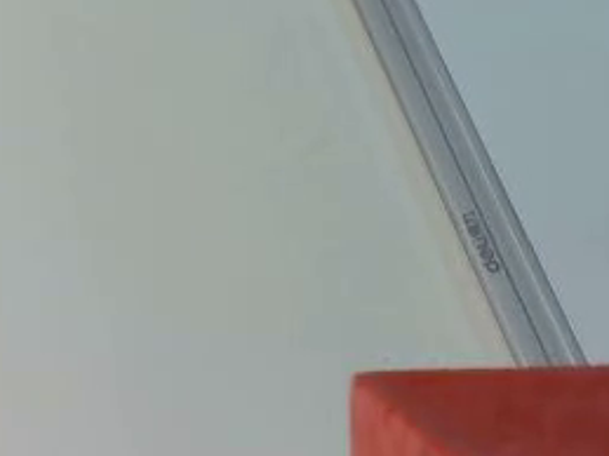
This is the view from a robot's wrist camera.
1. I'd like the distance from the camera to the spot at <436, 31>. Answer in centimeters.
48.8 cm
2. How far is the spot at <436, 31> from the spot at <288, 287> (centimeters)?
10.5 cm
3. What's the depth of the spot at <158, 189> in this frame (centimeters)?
46.4 cm
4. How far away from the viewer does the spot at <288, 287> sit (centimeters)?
44.9 cm
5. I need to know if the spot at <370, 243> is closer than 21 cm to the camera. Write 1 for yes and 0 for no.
0
